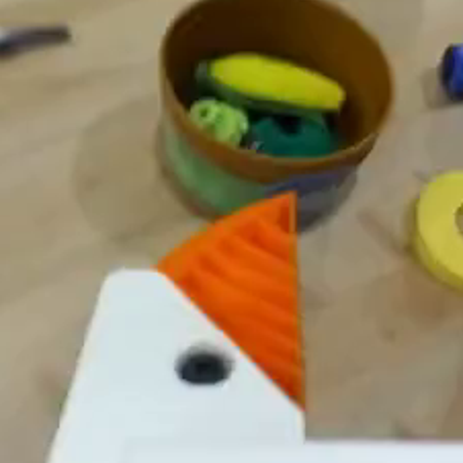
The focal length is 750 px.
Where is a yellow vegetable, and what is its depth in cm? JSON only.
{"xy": [261, 78], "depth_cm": 45.7}
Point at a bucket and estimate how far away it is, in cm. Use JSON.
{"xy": [271, 21], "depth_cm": 49.0}
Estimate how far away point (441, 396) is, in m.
0.44
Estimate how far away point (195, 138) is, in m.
0.40
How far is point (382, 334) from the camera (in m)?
0.45
